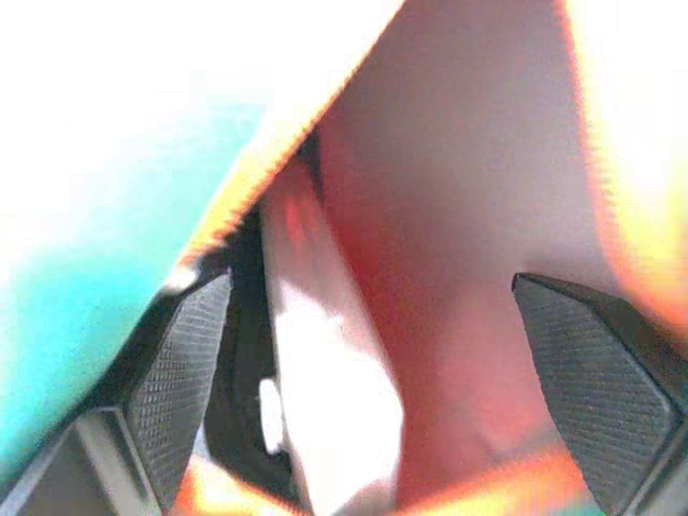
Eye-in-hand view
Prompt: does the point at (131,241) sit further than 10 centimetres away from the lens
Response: nope

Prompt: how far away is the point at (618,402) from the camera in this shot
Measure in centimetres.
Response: 6.7

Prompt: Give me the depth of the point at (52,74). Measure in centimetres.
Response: 5.9

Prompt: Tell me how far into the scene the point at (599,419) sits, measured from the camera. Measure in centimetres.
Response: 7.2

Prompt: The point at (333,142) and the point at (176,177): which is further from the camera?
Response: point at (333,142)

